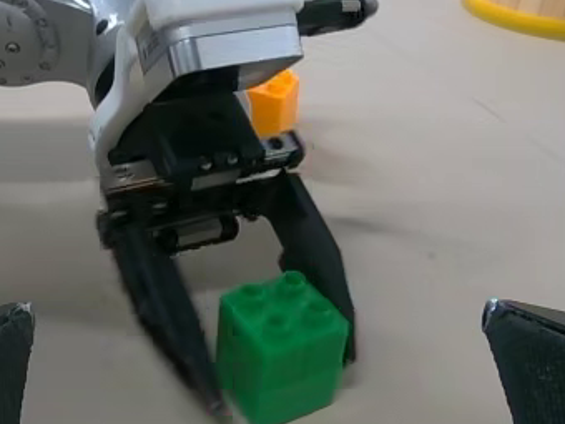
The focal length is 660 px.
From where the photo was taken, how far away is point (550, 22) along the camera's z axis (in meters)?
0.594

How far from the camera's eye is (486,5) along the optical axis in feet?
2.021

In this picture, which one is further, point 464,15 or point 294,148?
point 464,15

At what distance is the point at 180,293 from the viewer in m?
0.222

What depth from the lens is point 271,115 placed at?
0.354 m

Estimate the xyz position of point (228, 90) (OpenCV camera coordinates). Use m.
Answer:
(-0.019, -0.041, 0.226)

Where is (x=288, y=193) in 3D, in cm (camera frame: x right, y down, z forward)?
(0.2, -0.7, 26.3)

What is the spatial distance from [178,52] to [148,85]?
0.79 inches

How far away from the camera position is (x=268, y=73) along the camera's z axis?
0.682 feet

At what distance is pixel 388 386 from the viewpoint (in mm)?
244

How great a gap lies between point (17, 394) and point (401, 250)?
0.785ft

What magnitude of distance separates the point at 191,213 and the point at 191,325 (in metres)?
0.047

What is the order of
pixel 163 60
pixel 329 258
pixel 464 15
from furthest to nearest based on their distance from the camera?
pixel 464 15 > pixel 329 258 > pixel 163 60

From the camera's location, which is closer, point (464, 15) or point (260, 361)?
point (260, 361)

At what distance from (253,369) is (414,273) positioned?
0.366 feet

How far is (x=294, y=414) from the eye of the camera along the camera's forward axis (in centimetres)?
22.4

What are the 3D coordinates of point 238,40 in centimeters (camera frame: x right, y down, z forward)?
(-1.3, -4.7, 18.4)

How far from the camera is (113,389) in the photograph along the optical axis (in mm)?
228

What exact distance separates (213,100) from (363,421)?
0.404 ft

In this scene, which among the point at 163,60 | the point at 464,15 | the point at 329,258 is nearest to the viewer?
the point at 163,60

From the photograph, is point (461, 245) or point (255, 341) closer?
point (255, 341)

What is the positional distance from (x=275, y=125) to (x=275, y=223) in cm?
10.3

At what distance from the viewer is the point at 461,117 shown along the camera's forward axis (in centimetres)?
43.9
